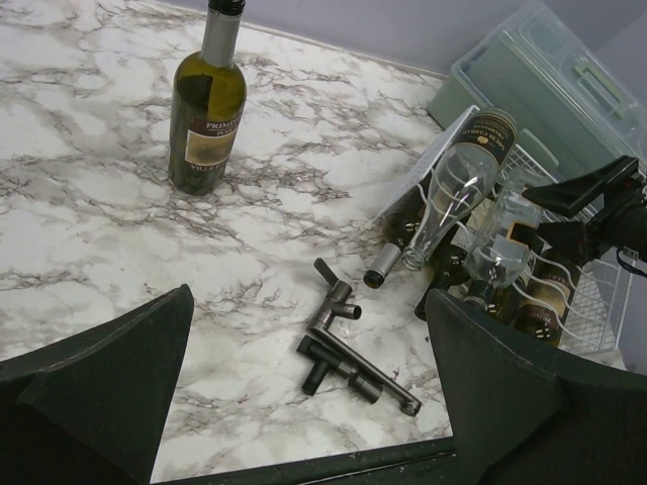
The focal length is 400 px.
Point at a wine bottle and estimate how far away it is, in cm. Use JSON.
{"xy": [209, 88], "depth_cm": 38.9}
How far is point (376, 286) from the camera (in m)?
0.555
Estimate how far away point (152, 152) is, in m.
0.554
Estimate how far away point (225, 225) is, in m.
0.555
